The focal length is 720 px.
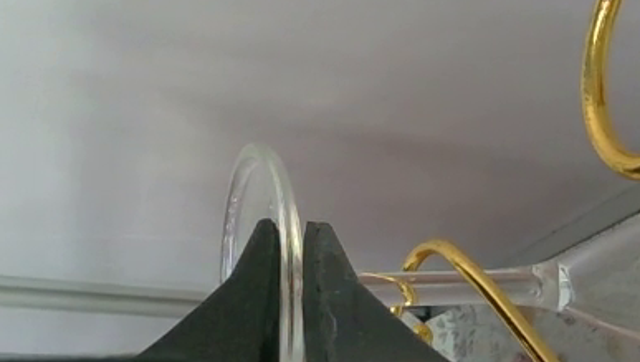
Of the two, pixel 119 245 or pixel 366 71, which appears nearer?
pixel 366 71

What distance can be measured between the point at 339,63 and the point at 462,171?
185 mm

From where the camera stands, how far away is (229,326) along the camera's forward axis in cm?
9.0

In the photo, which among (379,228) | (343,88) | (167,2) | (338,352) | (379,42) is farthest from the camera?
(379,228)

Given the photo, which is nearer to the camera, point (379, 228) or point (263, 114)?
point (263, 114)

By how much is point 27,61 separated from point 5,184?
0.647 ft

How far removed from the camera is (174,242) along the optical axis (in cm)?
72.6

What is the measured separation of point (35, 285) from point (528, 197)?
0.572m

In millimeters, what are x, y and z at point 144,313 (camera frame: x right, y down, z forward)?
(-218, 164, 889)

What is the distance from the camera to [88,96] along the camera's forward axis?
47.2 cm

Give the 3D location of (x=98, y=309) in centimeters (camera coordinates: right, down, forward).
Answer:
(-27.2, 15.8, 87.6)

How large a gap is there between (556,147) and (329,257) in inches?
18.22

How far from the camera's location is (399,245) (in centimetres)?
73.6

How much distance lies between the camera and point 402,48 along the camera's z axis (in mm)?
425

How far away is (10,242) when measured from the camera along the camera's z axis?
0.725 meters

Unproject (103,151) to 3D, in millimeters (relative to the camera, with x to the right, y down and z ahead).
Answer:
(-166, -23, 542)

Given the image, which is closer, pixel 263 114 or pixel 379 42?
pixel 379 42

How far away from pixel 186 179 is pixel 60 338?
1.254 feet

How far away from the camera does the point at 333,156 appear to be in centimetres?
55.3

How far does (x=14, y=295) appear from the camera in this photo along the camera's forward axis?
0.843 meters

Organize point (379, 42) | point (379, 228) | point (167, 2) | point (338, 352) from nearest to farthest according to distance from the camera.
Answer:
point (338, 352), point (167, 2), point (379, 42), point (379, 228)

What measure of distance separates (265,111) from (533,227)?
1.071 ft

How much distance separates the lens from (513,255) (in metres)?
0.758
